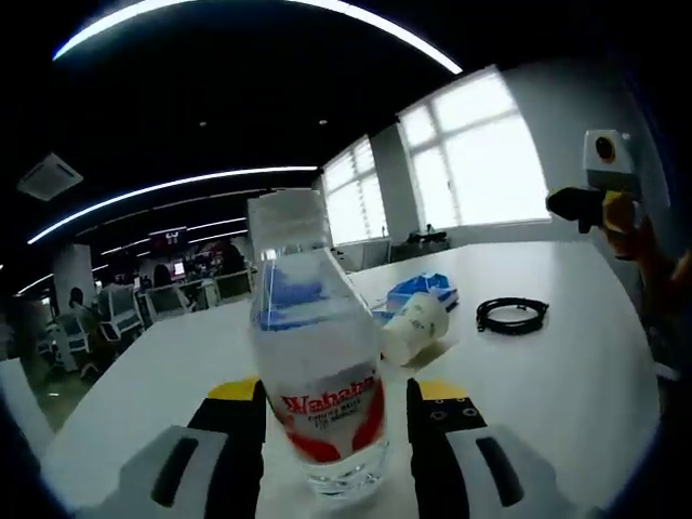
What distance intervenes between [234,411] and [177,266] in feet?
10.997

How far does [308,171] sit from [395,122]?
2436 millimetres

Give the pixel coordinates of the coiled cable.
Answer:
[510,315]

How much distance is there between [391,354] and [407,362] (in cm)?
2.2

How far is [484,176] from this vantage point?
1.947 metres

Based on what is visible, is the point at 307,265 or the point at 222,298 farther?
the point at 222,298

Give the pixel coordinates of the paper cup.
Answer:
[413, 327]

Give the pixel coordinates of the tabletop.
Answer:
(541, 378)

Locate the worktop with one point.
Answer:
(562, 368)

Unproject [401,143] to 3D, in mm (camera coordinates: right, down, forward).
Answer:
(823, -1808, 2741)

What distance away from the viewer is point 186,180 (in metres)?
3.059

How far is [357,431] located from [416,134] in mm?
3297

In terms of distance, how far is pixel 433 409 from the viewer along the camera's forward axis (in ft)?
0.235

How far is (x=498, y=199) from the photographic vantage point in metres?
1.884

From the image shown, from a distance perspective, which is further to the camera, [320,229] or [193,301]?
[193,301]

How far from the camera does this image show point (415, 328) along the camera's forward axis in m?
0.256

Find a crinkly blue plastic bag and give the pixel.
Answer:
[416, 292]

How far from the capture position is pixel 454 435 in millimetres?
52

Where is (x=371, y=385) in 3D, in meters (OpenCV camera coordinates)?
(0.012, 0.045, 0.084)

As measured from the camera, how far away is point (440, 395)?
81 millimetres

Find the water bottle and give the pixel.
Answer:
[320,378]

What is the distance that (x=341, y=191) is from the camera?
167.10 inches

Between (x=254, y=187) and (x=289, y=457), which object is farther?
(x=254, y=187)
